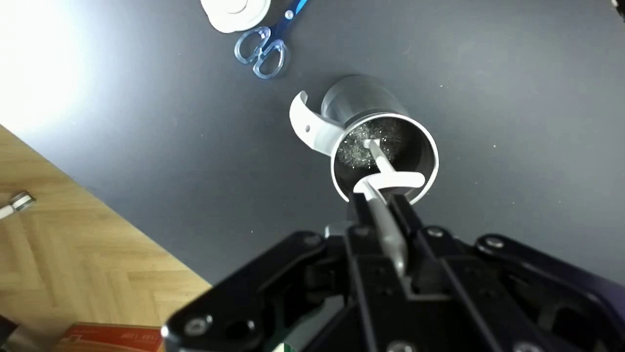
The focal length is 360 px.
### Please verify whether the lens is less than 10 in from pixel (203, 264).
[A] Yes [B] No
[B]

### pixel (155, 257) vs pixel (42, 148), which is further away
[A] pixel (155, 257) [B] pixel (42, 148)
[A]

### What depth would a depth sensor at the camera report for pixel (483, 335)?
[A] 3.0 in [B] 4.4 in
[A]

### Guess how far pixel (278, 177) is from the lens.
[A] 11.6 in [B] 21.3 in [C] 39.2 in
[B]

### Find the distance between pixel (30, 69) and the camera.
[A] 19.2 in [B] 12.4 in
[A]

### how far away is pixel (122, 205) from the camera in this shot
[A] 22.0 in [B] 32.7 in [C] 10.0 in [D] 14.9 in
[A]

